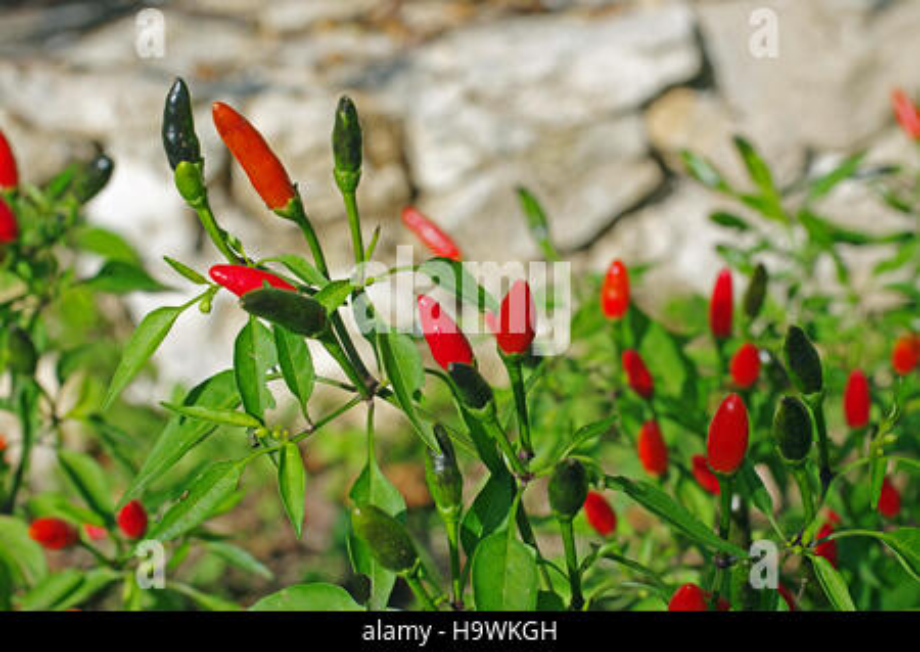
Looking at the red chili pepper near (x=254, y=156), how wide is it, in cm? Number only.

0.8

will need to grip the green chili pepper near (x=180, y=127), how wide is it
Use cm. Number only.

0.6

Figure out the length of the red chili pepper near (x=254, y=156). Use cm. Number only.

2.9

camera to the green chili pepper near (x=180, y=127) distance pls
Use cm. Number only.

34.4

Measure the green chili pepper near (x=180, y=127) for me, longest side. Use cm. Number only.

2.5

